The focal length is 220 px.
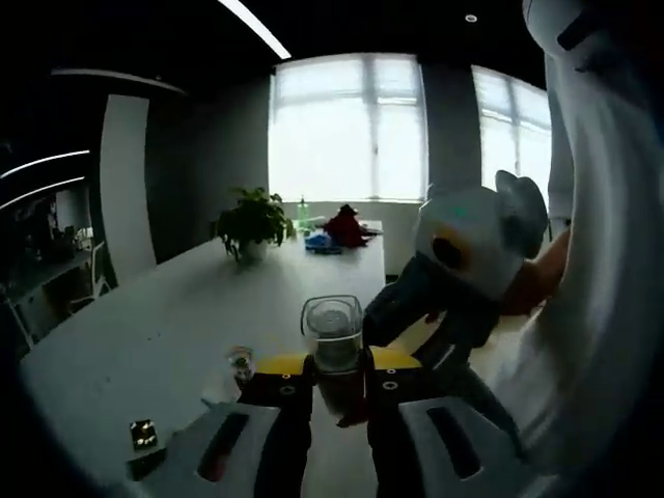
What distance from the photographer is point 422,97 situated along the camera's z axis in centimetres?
186.9

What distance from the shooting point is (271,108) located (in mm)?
2145

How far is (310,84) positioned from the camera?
202.1 centimetres

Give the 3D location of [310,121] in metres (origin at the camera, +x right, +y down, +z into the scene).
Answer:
(-0.292, -1.430, 2.173)

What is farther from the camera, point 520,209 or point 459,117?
point 459,117

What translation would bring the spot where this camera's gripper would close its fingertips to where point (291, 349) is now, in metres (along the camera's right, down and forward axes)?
(-0.100, 0.175, 0.327)

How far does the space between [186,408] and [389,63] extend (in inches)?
117.61

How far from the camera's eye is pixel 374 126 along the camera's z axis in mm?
2088

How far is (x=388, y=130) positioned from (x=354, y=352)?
2444 millimetres

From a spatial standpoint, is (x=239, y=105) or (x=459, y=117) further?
(x=239, y=105)

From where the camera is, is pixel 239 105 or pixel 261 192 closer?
pixel 261 192

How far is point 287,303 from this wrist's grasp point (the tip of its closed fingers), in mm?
551

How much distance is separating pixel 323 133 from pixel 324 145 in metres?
0.148

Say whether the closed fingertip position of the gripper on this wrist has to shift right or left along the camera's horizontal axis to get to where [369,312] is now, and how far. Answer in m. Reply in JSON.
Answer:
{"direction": "right", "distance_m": 0.028}

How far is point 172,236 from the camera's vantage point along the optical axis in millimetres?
2697

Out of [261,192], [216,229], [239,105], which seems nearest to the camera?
[216,229]

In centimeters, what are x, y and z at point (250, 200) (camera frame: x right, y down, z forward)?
(-39.6, -22.2, 94.3)

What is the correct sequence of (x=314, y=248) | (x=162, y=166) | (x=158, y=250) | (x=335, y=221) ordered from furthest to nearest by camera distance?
(x=158, y=250) → (x=162, y=166) → (x=335, y=221) → (x=314, y=248)

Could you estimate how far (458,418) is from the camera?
4.4 cm

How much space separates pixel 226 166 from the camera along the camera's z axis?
2.382m

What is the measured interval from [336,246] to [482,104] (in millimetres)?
2448

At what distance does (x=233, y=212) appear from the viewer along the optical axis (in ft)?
2.959

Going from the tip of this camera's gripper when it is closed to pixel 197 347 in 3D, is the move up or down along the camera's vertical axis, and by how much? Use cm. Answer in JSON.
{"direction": "down", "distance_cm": 18.9}

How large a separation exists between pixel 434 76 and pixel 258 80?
209.4 centimetres

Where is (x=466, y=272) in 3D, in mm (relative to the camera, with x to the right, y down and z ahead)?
(75, 14, 111)

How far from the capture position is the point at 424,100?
1846mm

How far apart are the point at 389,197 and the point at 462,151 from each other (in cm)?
99.8
